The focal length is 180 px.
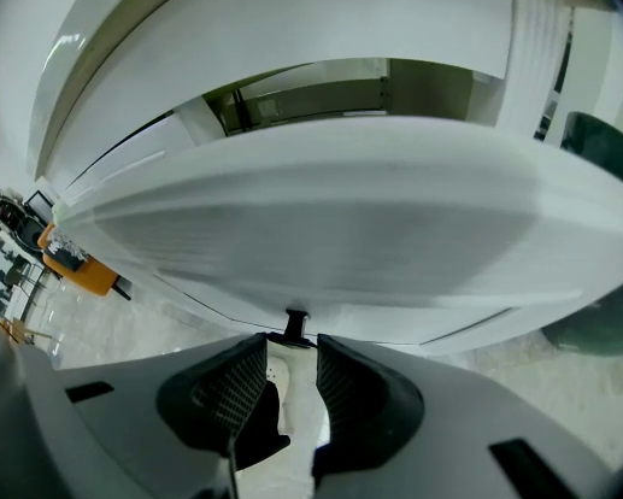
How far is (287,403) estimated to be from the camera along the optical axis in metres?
0.460

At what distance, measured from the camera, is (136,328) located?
24.93 inches

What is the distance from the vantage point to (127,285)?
0.721m

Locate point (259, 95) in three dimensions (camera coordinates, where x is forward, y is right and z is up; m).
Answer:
(0.387, -0.132, 0.414)

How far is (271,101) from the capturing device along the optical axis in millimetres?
397

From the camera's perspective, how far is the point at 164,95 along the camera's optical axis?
0.107 metres

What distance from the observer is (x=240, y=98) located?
38.8 centimetres

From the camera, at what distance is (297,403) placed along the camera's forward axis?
46.1 centimetres

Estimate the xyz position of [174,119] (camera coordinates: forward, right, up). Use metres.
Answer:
(0.129, -0.136, 0.131)

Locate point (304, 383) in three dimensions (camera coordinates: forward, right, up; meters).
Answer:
(0.485, -0.015, -0.410)

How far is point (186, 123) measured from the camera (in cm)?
13.6

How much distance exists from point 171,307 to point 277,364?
56.2 centimetres

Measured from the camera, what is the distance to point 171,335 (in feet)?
2.048
